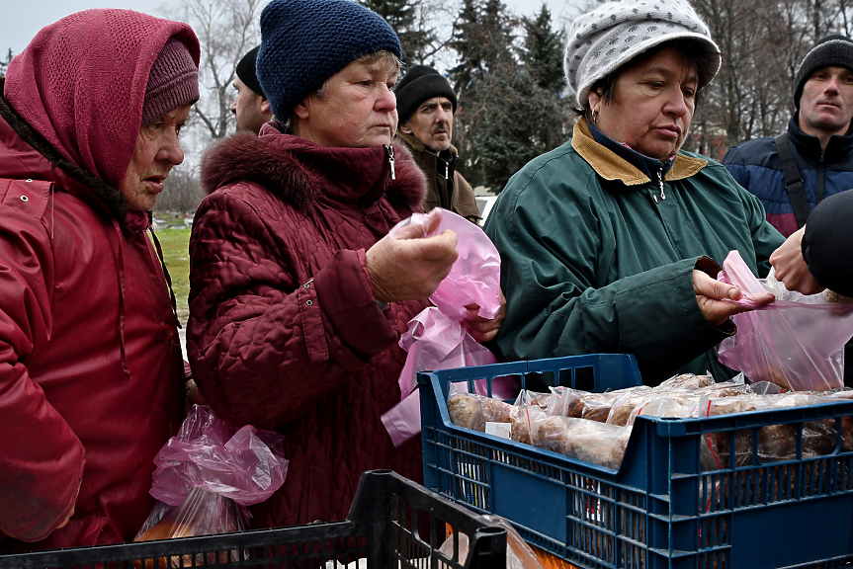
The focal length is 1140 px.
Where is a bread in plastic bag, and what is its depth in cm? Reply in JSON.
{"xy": [212, 478], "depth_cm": 178.7}
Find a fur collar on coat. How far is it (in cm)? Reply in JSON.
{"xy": [312, 171], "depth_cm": 192.5}
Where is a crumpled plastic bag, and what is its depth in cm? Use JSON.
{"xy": [449, 320], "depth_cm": 188.4}
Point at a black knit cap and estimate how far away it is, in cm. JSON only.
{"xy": [420, 90], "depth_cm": 426.7}
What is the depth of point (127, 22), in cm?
175.5
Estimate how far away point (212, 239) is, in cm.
178.2
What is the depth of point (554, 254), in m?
1.89
